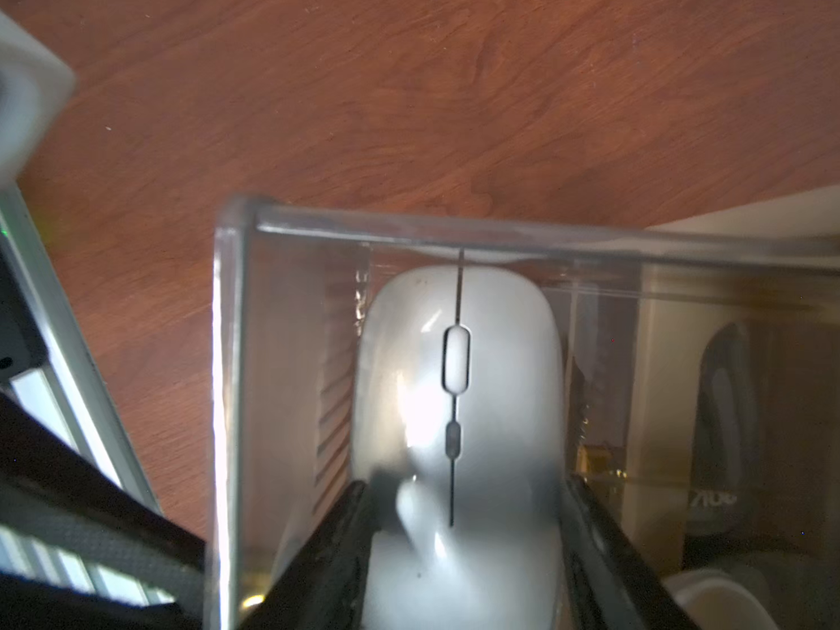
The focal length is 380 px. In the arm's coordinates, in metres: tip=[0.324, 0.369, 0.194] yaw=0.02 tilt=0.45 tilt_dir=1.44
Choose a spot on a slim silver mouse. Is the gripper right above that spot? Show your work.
Slim silver mouse: pixel (433, 411)
Spot straight below the gripper: (475, 503)
Gap right in the picture ~ -0.011 m
Gap up in the picture ~ 0.023 m
Picture right, in the arm's axes = (cos(yaw), sin(yaw)) = (cos(0.02), sin(0.02)) = (1.000, 0.020)
Picture up, in the arm's axes = (-sin(yaw), cos(yaw)) = (-0.020, 1.000)
Move = gap right * picture right + gap up * picture up = -0.011 * (1.000, 0.020) + 0.023 * (-0.020, 1.000) = (-0.011, 0.023) m
Goal = tip + move = (0.324, 0.369) + (-0.011, 0.023) = (0.313, 0.392) m
Distance to move = sqrt((-0.011)**2 + 0.023**2) = 0.025 m
Lined up (within 0.02 m)? 0.025 >= 0.02, so no
